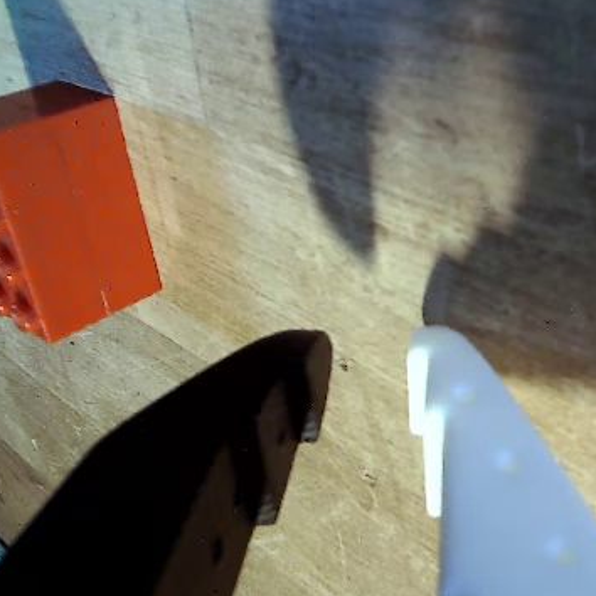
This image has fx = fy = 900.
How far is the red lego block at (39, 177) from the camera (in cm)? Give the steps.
Physical size ≈ 4.2 cm
Endpoints: (12, 93), (89, 325)
Size in the image = √((89 − 12)² + (325 − 93)²) = 244 px
Distance = focal length × physical size ÷ size in the image = 900 × 4.2 ÷ 244 = 15.5 cm
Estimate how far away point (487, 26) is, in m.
0.094
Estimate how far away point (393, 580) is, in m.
0.168
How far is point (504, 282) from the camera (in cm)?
11.1
